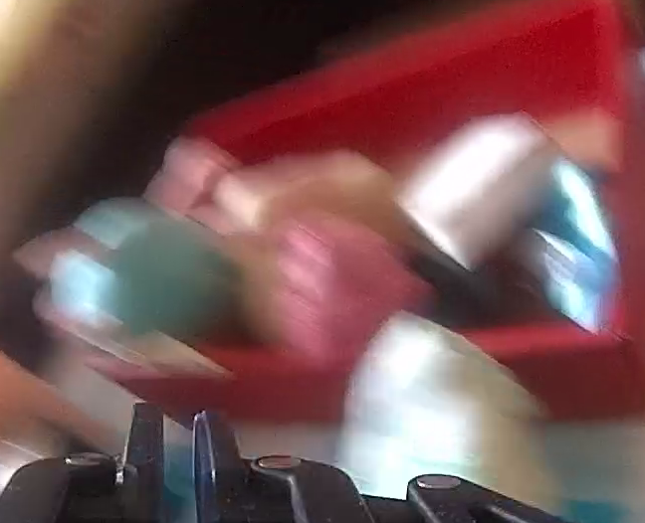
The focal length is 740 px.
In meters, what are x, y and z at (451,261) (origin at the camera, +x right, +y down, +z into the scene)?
(0.052, 0.000, 0.295)

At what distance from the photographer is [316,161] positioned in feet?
1.52

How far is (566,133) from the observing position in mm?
373

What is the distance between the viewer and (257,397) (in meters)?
0.35

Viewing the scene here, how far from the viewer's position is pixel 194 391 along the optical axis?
368mm

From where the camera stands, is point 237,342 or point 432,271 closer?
point 432,271

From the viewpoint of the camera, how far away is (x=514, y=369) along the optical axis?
0.26 meters

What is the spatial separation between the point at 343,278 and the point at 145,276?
10.4cm

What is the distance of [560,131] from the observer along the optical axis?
0.38m

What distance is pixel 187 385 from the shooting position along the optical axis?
363 mm

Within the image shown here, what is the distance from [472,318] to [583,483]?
8.2cm

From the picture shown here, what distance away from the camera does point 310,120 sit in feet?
1.43

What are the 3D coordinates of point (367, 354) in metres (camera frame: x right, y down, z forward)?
(0.019, 0.037, 0.295)

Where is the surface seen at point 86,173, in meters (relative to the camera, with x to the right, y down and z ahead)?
(-0.215, -0.081, 0.653)

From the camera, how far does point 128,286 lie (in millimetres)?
344

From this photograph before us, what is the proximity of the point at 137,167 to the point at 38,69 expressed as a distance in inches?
5.40

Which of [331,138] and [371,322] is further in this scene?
[331,138]

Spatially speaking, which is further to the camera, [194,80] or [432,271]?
[194,80]

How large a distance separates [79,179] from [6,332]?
158 millimetres

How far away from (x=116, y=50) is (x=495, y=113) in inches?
17.20

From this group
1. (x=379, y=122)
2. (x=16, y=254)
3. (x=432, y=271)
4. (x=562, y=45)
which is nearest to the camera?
(x=432, y=271)

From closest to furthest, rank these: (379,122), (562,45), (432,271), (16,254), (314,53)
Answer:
(432,271) → (562,45) → (379,122) → (16,254) → (314,53)

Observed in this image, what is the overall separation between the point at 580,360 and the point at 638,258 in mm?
48
